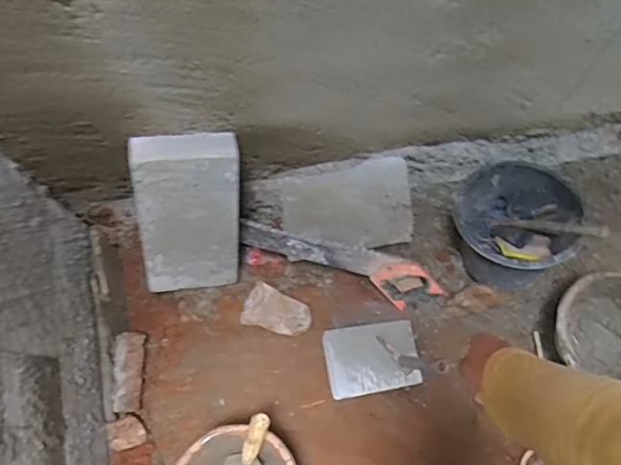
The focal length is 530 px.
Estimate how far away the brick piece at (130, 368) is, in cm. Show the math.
Edges: (130, 332), (125, 414)
Physical span ~ 18.9 cm
Span in pixels = sqrt((130 - 125)**2 + (414 - 332)**2) = 82 px
Depth = focal length * physical span / span in pixels = 530 * 18.9 / 82 = 122.2 cm
